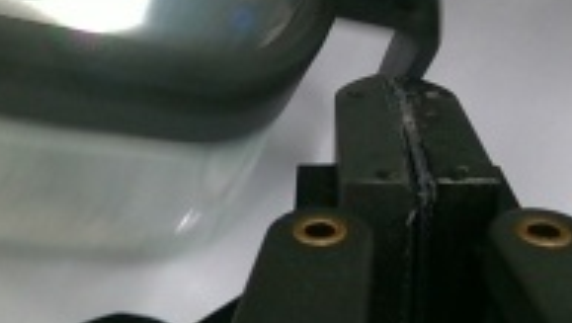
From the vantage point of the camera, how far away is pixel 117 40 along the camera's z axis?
7.8 cm

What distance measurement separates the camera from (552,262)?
6.8 cm

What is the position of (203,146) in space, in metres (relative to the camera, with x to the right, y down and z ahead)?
(-0.012, -0.002, 0.094)

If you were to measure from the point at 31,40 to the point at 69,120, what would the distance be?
1.5cm

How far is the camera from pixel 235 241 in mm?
162

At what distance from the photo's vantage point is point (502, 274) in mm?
70

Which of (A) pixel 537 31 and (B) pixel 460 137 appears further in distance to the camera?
(A) pixel 537 31

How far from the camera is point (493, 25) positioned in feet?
0.693

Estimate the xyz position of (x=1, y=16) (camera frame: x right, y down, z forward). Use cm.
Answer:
(-3.3, -1.7, 7.6)

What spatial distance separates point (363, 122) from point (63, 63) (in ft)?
0.138

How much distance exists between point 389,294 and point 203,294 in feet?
0.262

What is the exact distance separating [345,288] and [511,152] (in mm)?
142

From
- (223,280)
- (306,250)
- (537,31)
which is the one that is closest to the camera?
(306,250)

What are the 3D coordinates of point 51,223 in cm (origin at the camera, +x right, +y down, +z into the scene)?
(-5.4, 1.4, 15.3)

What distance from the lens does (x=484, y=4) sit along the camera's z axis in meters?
0.214

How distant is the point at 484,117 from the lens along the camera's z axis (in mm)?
196

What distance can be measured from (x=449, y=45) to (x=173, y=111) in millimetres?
140

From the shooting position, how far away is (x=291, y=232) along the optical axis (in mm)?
76

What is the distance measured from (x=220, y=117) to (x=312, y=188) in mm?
19

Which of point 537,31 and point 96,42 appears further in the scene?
point 537,31

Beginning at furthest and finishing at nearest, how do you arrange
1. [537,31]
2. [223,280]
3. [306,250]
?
[537,31]
[223,280]
[306,250]

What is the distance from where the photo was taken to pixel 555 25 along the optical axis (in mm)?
218

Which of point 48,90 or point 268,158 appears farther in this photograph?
point 268,158
